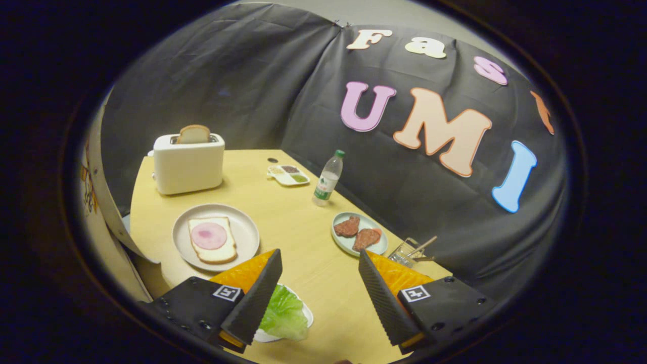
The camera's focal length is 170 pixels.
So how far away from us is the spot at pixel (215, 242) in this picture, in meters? 0.275 m
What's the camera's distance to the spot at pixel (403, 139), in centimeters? 59.1 cm
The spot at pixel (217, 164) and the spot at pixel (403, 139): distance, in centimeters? 66.8 cm
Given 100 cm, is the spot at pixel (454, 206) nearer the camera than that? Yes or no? Yes
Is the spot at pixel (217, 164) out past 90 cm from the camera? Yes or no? No
